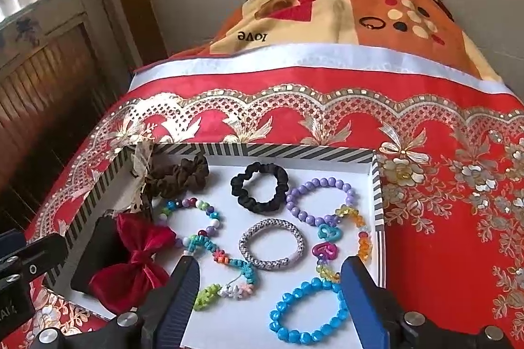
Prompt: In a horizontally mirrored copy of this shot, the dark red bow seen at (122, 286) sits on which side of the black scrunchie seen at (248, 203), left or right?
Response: Right

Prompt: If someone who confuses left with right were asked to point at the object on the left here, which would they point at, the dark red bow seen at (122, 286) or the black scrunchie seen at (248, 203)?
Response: The black scrunchie

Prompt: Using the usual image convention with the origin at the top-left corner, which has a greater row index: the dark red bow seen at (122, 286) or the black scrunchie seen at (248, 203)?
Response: The dark red bow

